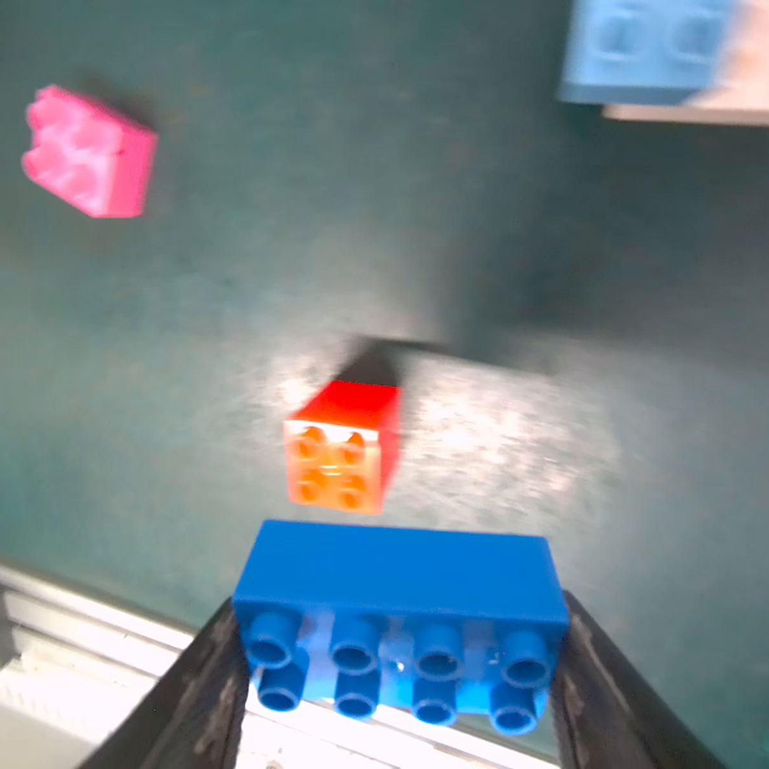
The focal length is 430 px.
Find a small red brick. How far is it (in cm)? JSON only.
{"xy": [340, 446], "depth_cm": 14.6}
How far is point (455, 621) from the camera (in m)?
0.074
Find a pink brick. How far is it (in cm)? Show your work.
Location: (87, 152)
Endpoints: (63, 200), (113, 110)
Apparent span = sqrt((113 - 63)**2 + (200 - 110)**2) = 103 px
Real span ~ 3.9 cm
Depth = focal length * real span / apparent span = 430 * 3.9 / 103 = 16.3 cm
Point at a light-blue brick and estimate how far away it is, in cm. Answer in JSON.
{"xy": [640, 53], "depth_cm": 9.6}
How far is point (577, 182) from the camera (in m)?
0.143
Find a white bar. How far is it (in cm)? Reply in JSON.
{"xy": [747, 114], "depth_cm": 11.9}
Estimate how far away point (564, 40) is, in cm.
13.3
